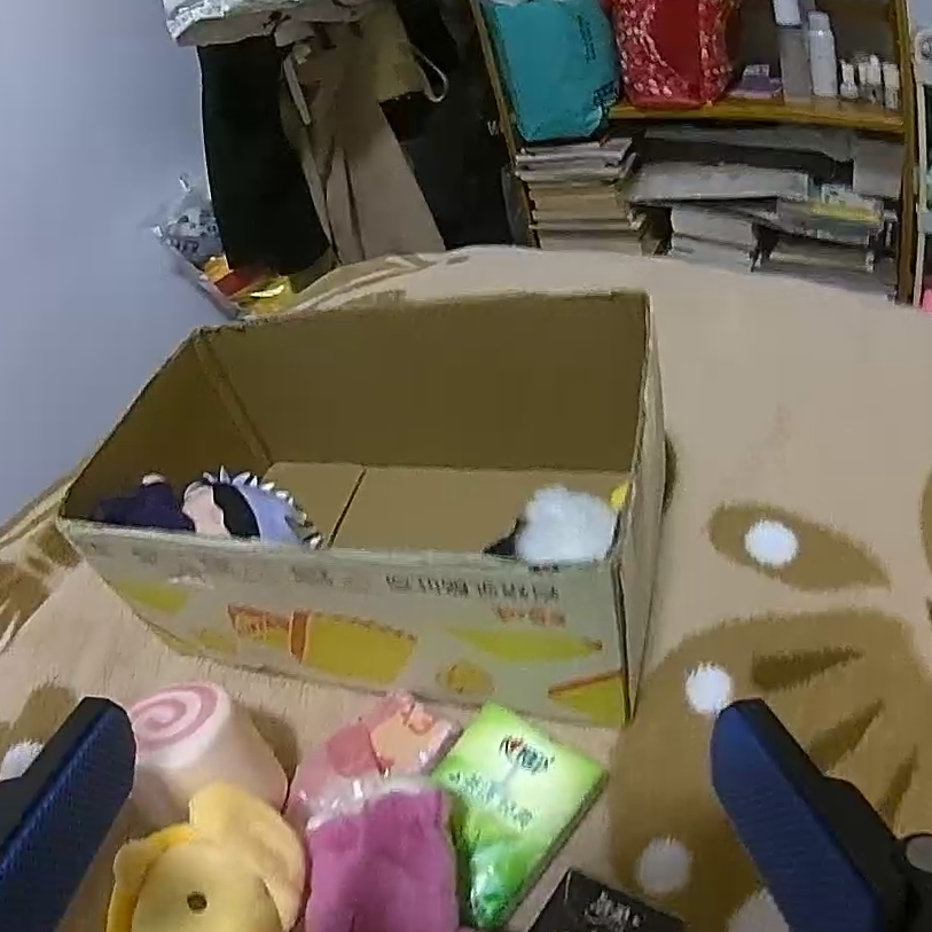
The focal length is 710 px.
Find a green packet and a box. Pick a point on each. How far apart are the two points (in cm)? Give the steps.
Green packet: at (517, 785), depth ≈ 23.6 cm
Box: at (415, 423), depth ≈ 37.8 cm
Offset across the image ≈ 14.8 cm
Depth offset = 37.8 - 23.6 = 14.2 cm
Straight-line distance = sqrt(offset across the image^2 + depth offset^2) = sqrt(14.8^2 + 14.2^2) = 20.5 cm
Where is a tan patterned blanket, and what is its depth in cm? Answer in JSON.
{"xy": [893, 563], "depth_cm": 27.8}
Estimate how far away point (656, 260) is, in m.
0.567
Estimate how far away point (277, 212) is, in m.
1.164
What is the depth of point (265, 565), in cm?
24.6
